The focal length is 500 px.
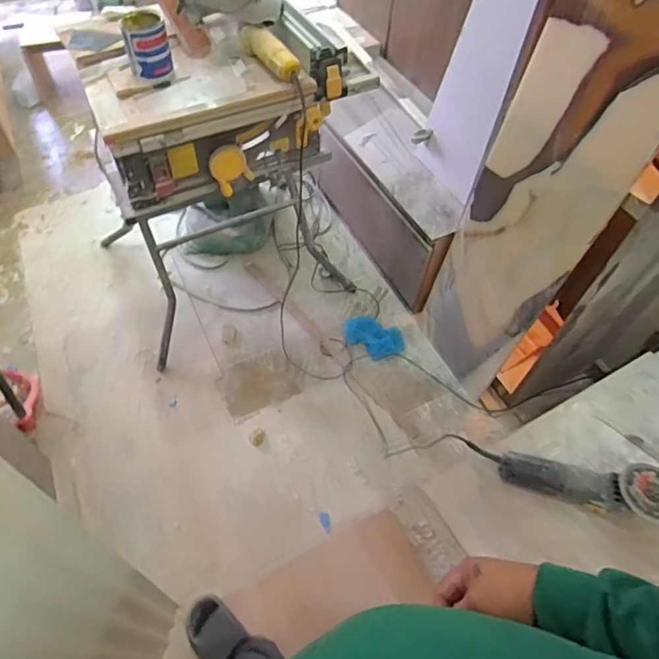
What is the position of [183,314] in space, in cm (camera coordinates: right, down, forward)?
(-52.5, -5.6, 174.0)

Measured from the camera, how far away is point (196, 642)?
3.872 feet

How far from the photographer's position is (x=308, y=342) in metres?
1.661

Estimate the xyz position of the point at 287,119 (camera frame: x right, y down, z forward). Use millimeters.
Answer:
(-119, -583, 1355)

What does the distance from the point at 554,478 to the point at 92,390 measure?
4.313ft

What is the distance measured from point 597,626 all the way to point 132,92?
117.9 cm

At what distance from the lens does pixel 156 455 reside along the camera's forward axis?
4.807 feet

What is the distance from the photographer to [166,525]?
1.371 meters

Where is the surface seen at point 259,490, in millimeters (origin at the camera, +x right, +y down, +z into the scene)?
(-201, 445, 1407)

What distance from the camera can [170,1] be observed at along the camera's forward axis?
1.108 metres

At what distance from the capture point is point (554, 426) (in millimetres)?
980

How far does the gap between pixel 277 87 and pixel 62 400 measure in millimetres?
1145

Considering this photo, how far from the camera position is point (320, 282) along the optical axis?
5.903ft

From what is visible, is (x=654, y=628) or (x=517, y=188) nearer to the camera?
(x=654, y=628)

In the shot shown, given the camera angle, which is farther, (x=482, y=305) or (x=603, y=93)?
(x=482, y=305)

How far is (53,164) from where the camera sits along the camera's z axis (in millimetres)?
2111

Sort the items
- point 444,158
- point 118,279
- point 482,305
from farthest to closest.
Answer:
point 118,279, point 444,158, point 482,305

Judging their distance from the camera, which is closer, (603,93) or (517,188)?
(603,93)

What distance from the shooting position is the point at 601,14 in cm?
89.9

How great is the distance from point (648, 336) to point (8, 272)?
2071 millimetres

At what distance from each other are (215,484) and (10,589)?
1149mm

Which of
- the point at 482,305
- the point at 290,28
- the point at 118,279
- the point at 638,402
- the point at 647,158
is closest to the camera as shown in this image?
the point at 647,158

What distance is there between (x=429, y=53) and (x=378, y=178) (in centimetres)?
54.6
